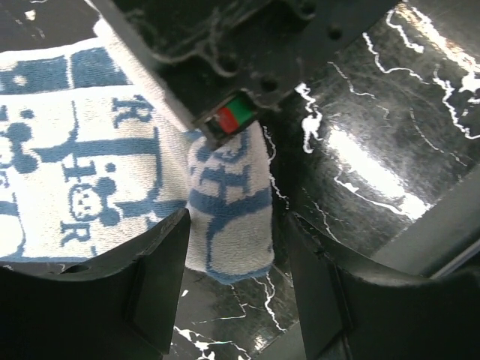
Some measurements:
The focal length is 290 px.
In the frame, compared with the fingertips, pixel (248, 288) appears lower.
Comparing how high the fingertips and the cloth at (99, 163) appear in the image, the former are lower.
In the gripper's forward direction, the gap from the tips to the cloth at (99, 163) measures 4.4 centimetres.
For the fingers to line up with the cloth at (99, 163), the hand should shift 8.7 centimetres to the left.
